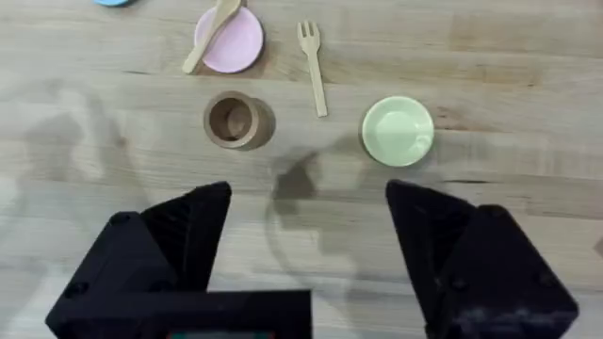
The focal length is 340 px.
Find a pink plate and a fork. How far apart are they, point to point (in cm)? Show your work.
Pink plate: pixel (236, 48), depth ≈ 39.9 cm
Fork: pixel (308, 33), depth ≈ 39.8 cm
Gap in the image plane ≈ 8.6 cm
Depth gap = 39.9 - 39.8 = 0.1 cm
Straight-line distance = √(gap in the image plane² + depth gap²) = √(8.6² + 0.1²) = 8.6 cm
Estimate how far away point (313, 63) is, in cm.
39.6
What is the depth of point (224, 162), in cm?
40.5
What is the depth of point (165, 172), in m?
0.408
